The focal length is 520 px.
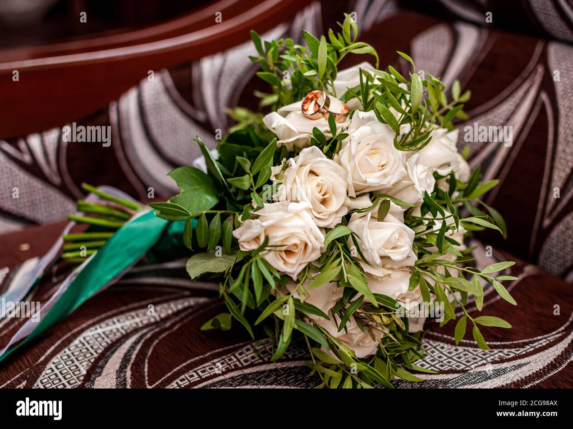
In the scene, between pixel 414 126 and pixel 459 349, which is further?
pixel 459 349

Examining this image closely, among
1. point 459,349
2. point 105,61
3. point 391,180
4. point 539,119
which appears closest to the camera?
point 391,180

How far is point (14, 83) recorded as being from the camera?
34.5 inches

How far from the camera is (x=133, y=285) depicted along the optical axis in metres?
0.69

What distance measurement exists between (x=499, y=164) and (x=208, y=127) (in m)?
0.49

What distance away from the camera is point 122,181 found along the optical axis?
2.92ft

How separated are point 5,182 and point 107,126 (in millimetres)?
177

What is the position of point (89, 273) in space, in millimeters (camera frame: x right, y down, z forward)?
(-241, 73, 639)

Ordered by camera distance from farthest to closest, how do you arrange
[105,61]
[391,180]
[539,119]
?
[105,61] → [539,119] → [391,180]

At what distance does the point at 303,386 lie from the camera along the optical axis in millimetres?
509

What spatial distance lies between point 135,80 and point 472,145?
589 mm

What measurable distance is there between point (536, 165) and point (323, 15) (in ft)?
1.57

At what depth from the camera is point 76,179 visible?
2.80 feet

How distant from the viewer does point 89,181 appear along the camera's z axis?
2.83ft

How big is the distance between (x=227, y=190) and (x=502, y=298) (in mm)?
374

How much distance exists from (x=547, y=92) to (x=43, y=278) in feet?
2.41

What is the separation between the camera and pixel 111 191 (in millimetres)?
779

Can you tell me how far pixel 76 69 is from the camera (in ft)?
2.97

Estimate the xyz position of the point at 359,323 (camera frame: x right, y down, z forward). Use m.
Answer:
(0.07, 0.10, 0.47)

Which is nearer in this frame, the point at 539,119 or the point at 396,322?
the point at 396,322

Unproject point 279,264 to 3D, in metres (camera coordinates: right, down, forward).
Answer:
(-0.01, 0.04, 0.43)

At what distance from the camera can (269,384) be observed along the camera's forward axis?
20.4 inches

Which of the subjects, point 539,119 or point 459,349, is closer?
point 459,349
